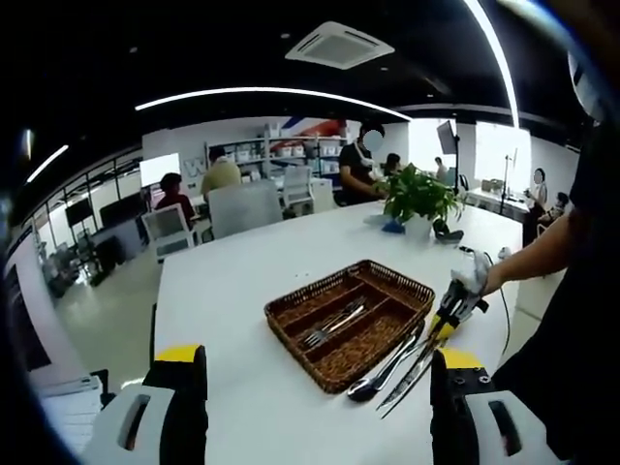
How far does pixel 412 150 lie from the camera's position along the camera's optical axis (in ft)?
15.856

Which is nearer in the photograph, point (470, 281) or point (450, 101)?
point (470, 281)

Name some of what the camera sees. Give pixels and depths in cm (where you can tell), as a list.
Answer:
- square ceiling vent (339,44)
- brown wicker tray (351,320)
- long white counter (242,281): 62.5 cm
- green potted plant (418,199): 75.2 cm
- spoon (383,373): 32.2 cm

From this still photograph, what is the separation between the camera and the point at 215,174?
5.851 ft

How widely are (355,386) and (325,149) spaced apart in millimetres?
5056

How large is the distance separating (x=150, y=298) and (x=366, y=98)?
5.531m

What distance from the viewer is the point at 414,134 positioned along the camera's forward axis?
462.7 centimetres

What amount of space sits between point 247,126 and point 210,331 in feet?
15.612

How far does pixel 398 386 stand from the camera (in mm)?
294

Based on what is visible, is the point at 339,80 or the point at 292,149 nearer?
the point at 339,80

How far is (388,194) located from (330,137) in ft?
15.253

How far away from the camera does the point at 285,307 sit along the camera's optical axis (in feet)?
1.605

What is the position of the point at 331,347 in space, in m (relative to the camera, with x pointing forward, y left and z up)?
(0.376, -0.021, -0.193)

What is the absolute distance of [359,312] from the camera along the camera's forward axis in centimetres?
47.5

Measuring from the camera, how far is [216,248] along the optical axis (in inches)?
34.73

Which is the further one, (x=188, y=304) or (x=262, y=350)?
(x=188, y=304)

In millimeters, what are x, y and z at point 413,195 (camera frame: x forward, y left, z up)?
(763, -379, 226)

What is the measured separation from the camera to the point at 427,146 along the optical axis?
4.420 m
